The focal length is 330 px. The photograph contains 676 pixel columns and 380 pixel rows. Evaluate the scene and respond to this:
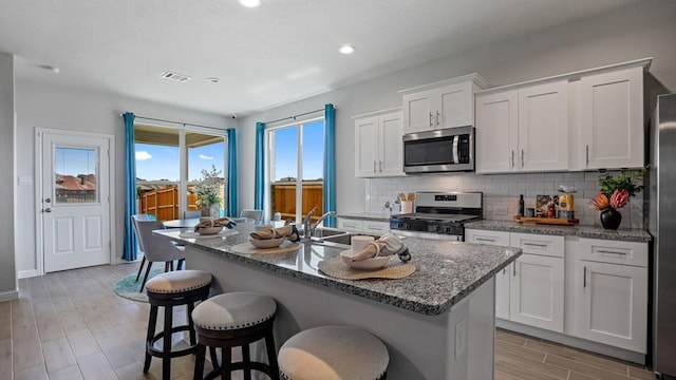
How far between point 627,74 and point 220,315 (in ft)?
10.8

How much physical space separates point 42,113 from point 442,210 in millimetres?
5834

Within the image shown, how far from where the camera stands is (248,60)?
400cm

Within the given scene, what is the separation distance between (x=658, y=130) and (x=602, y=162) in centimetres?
55

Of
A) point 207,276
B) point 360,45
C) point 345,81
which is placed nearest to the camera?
point 207,276

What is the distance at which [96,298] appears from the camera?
3.82 m

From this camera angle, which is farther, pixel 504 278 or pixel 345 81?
pixel 345 81

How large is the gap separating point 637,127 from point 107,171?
6.78 m

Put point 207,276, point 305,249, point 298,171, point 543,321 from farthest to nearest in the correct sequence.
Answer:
point 298,171
point 543,321
point 207,276
point 305,249

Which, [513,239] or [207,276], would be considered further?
[513,239]

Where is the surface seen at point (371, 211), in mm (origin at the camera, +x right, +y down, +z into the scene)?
(466, 303, 4660)

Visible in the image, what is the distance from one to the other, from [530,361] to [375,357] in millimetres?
1945

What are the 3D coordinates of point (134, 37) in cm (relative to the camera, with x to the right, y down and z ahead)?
(-206, -155, 337)

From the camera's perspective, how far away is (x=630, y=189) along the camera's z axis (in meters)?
2.63

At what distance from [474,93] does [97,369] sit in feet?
12.9

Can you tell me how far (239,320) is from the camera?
154cm

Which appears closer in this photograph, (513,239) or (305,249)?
(305,249)

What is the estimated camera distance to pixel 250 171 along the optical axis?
6887mm

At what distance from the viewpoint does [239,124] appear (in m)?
7.19

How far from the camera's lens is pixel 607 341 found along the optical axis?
245cm

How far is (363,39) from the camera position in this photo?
3.44 m

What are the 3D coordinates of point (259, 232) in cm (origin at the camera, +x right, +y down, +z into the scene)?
(-43, 23, 182)

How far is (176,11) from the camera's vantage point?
288 centimetres
